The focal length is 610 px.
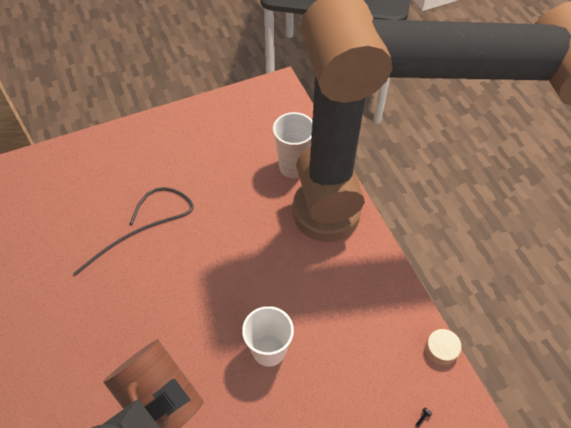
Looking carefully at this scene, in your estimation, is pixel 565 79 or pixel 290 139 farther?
pixel 290 139

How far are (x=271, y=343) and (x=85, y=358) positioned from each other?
291 millimetres

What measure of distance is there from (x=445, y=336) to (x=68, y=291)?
0.613 meters

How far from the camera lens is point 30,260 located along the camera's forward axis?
103.3cm

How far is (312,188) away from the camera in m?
0.970

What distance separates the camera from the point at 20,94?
2.211m

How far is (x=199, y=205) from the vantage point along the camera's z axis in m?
1.096

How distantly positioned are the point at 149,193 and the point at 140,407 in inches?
20.76

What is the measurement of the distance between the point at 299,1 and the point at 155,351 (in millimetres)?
1322

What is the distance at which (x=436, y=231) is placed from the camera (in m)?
1.901

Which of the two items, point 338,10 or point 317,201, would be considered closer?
point 338,10

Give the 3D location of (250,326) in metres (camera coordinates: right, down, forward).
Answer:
(-0.053, 0.168, 0.906)

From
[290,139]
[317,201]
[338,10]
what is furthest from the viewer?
[290,139]

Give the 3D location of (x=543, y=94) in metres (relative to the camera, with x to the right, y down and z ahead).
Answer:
(0.930, -0.429, 2.215)

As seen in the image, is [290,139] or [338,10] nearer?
[338,10]

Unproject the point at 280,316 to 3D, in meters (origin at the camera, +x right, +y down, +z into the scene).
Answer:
(-0.007, 0.152, 0.904)

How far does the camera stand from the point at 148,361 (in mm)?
741

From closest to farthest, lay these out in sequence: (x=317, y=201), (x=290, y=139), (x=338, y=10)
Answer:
(x=338, y=10) < (x=317, y=201) < (x=290, y=139)

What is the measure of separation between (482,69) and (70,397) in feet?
2.440

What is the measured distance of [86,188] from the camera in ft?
3.658

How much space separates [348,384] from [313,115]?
0.406 meters

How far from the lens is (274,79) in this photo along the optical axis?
1.267 metres

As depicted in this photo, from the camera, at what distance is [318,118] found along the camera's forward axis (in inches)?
33.11
